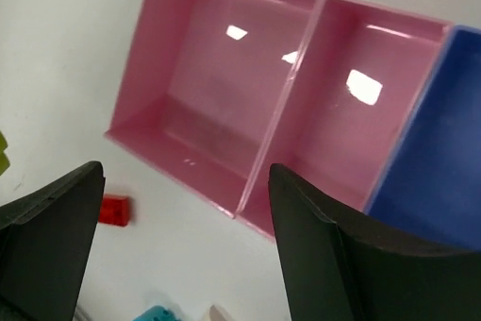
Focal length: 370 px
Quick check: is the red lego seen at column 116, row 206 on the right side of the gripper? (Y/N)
N.
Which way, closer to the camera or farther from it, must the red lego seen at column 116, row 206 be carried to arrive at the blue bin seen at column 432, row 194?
Closer.
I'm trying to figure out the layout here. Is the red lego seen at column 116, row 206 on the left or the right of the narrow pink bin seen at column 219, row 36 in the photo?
Left.
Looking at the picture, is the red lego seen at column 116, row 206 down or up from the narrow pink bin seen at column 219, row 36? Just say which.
Down.
